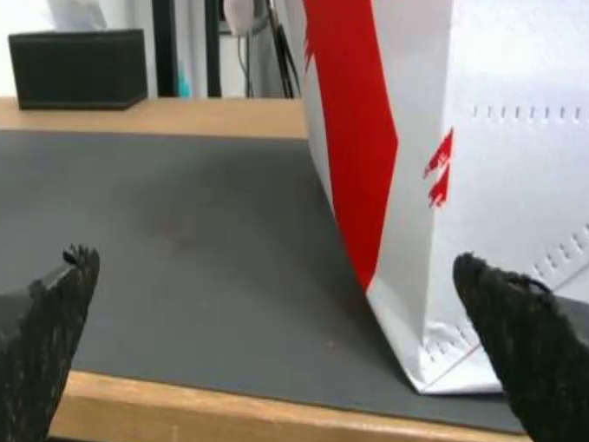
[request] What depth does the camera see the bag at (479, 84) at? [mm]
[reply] 165 mm
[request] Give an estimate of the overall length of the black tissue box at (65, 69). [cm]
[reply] 22.5 cm
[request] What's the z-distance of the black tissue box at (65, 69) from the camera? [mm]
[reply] 714 mm
